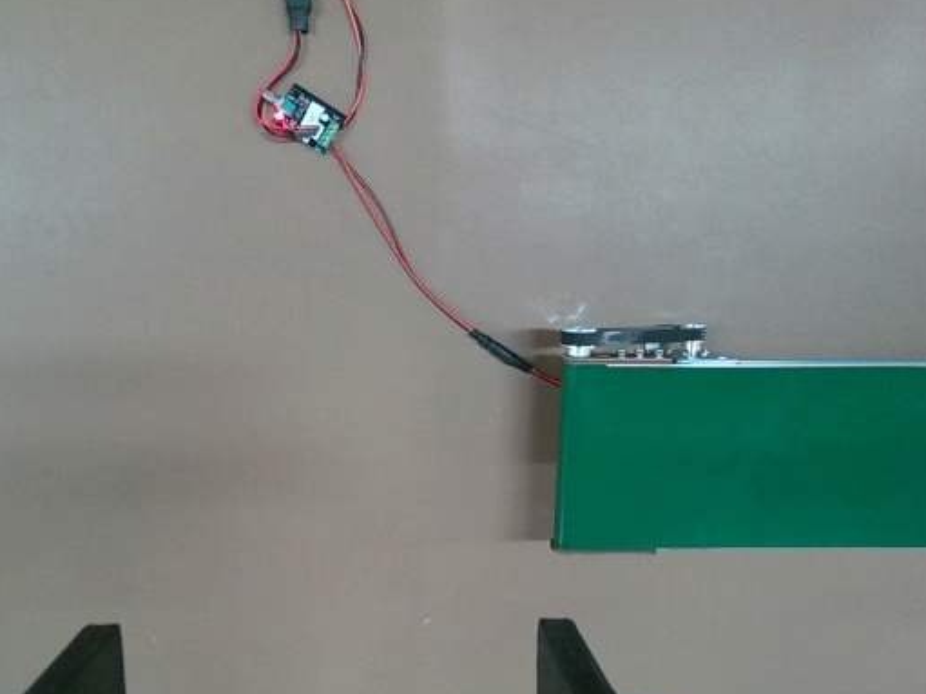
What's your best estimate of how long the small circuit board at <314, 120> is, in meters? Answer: 0.052 m.
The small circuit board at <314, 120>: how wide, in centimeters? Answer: 3.4 cm.
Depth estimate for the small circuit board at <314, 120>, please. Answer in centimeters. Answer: 55.1 cm.
